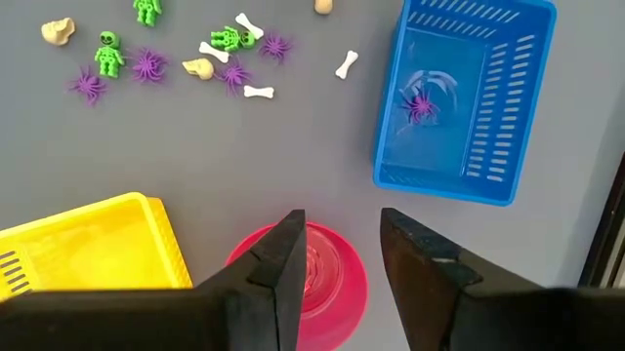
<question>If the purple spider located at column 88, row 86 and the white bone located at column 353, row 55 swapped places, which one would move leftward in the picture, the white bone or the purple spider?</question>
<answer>The white bone.</answer>
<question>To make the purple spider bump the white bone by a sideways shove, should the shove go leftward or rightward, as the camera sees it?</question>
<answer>Rightward.</answer>
